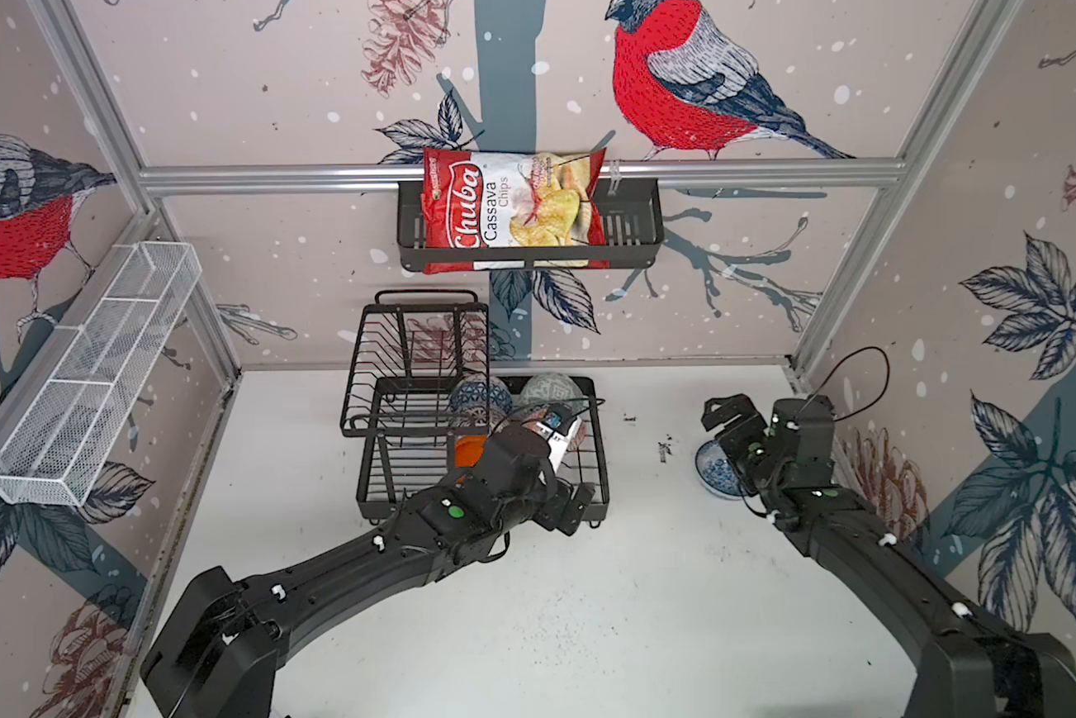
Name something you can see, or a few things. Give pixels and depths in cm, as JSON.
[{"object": "dark blue patterned bowl", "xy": [481, 397], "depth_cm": 114.0}]
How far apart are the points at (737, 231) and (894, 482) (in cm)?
50.8
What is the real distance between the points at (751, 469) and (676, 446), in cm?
36.9
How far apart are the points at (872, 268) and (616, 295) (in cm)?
44.9
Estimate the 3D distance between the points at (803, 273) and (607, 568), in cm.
67.9
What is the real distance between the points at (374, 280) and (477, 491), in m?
0.65
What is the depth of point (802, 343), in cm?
125.0
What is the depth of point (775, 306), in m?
1.21
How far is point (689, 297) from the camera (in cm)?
118.7
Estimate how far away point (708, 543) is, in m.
0.98
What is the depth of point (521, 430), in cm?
64.4
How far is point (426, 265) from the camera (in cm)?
94.5
